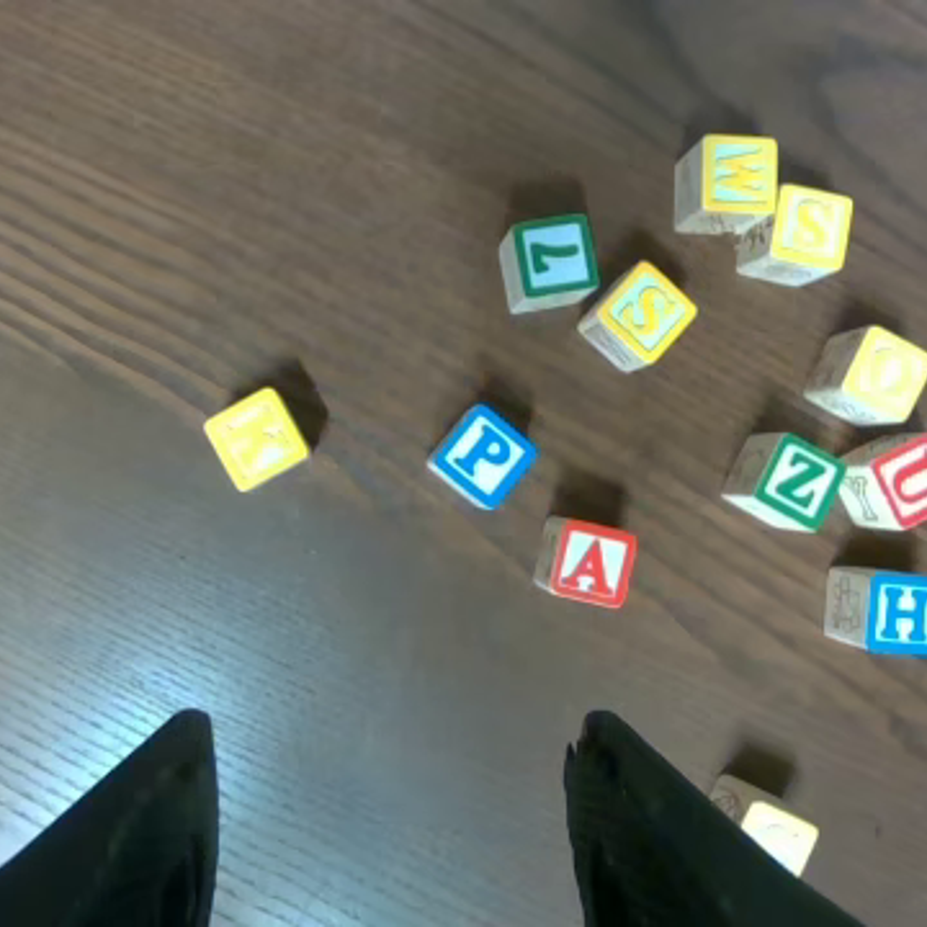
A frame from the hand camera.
### Q: lateral offset of the blue block at x=480, y=462 from the end effector's fingertips. No need to be exact.
Close to 4 centimeters right.

### In gripper-forward terms, how far away is the blue block at x=480, y=462 from the tips? No need to be exact.
Roughly 22 centimeters.

### Would moving the gripper 50 centimeters in its pointing direction leave it still before the yellow block at x=812, y=209?
No.

### Tell me whether the yellow block at x=812, y=209 is above or below the gripper axis in the wrist view, and how far. No need to be exact.
Jog 2 centimeters up.

### What's the horizontal offset of the yellow block at x=812, y=209 from the tool tip in this view? No need to be exact.
That's 17 centimeters right.

